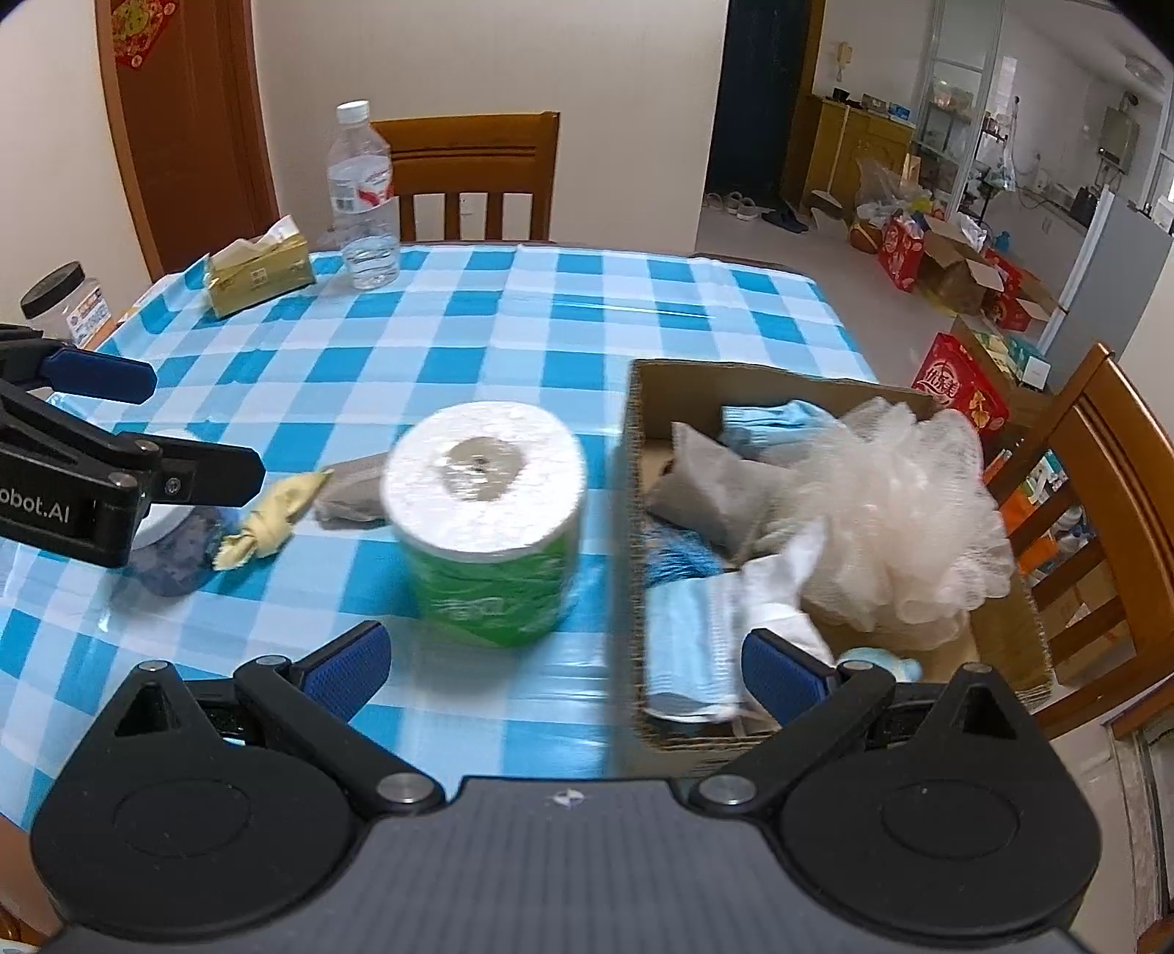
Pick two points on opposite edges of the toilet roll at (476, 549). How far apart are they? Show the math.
Real size ~ 12.5 cm
Opposite edges: (467, 636), (492, 401)
Size in pixels = sqrt((492 - 467)**2 + (636 - 401)**2) = 236 px
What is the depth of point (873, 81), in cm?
244.9
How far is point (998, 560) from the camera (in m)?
0.231
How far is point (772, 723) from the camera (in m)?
0.232
